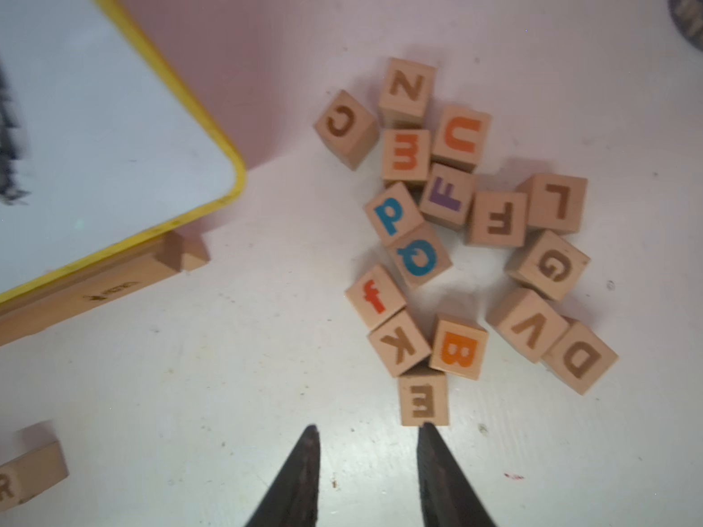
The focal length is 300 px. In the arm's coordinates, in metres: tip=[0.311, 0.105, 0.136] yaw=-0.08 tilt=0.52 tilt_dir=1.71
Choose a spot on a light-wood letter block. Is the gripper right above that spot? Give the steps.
Light-wood letter block: pixel (396, 339)
Going straight down, the gripper lands at: (394, 360)
Offset right in the image ≈ 0.001 m
Offset up in the image ≈ 0.012 m
Image right, in the arm's axes = (cos(yaw), sin(yaw)) = (cos(-0.08), sin(-0.08)) = (0.997, -0.080)
Image up, in the arm's axes = (-sin(yaw), cos(yaw)) = (0.080, 0.997)
Move = offset right * image right + offset up * image up = 0.001 * (0.997, -0.080) + 0.012 * (0.080, 0.997) = (0.002, 0.012) m
Target = tip + move = (0.311, 0.105) + (0.002, 0.012) = (0.313, 0.117) m
Distance to move = sqrt(0.002^2 + 0.012^2) = 0.012 m
Lined up (within 0.02 m)? 0.012 < 0.02, so yes
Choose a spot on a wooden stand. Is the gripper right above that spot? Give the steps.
Wooden stand: pixel (145, 264)
Going straight down, the gripper lands at: (394, 360)
Offset right in the image ≈ -0.149 m
Offset up in the image ≈ 0.055 m
Image right, in the arm's axes = (cos(yaw), sin(yaw)) = (cos(-0.08), sin(-0.08)) = (0.997, -0.080)
Image up, in the arm's axes = (-sin(yaw), cos(yaw)) = (0.080, 0.997)
Move = offset right * image right + offset up * image up = -0.149 * (0.997, -0.080) + 0.055 * (0.080, 0.997) = (-0.144, 0.067) m
Target = tip + move = (0.311, 0.105) + (-0.144, 0.067) = (0.167, 0.172) m
Distance to move = sqrt((-0.144)^2 + 0.067^2) = 0.159 m
Lined up (within 0.02 m)? 0.159 >= 0.02, so no
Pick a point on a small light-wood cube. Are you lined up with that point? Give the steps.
Small light-wood cube: pixel (346, 126)
Going straight down, the gripper lands at: (394, 360)
Offset right in the image ≈ -0.031 m
Offset up in the image ≈ 0.142 m
Image right, in the arm's axes = (cos(yaw), sin(yaw)) = (cos(-0.08), sin(-0.08)) = (0.997, -0.080)
Image up, in the arm's axes = (-sin(yaw), cos(yaw)) = (0.080, 0.997)
Move = offset right * image right + offset up * image up = -0.031 * (0.997, -0.080) + 0.142 * (0.080, 0.997) = (-0.020, 0.144) m
Target = tip + move = (0.311, 0.105) + (-0.020, 0.144) = (0.291, 0.249) m
Distance to move = sqrt((-0.020)^2 + 0.144^2) = 0.145 m
Lined up (within 0.02 m)? 0.145 >= 0.02, so no
